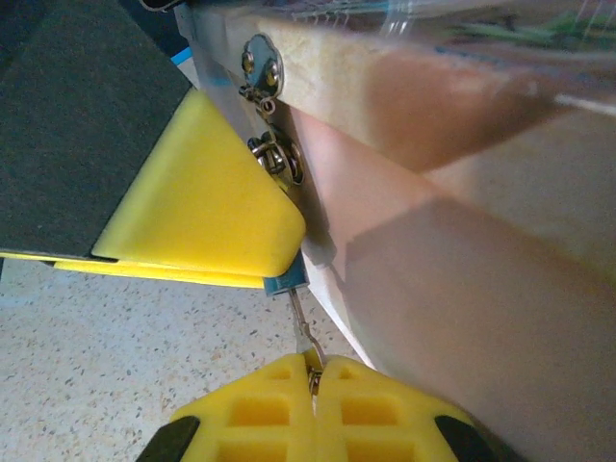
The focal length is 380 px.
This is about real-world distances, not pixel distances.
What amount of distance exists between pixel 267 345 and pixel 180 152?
0.15m

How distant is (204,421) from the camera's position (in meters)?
0.06

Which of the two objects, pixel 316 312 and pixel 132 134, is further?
pixel 316 312

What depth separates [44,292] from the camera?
0.30 metres

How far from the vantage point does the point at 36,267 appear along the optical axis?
0.33 meters

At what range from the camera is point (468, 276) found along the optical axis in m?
0.06

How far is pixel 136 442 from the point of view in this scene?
19.2 cm

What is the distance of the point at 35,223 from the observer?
62 mm

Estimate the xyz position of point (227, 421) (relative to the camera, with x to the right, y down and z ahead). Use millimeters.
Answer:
(-14, 32, 65)

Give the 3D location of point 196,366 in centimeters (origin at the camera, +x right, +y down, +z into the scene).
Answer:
(-6.2, 7.2, 20.7)

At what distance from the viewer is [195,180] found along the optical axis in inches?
2.74

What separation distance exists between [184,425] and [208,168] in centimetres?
4.5

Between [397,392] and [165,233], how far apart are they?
0.172ft

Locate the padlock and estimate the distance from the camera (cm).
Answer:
[285, 283], 8.8 cm

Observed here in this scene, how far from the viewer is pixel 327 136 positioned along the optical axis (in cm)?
7.5

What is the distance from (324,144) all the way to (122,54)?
0.04 m

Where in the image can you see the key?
(303, 322)

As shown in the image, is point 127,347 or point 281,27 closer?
point 281,27

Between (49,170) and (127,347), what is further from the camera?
(127,347)
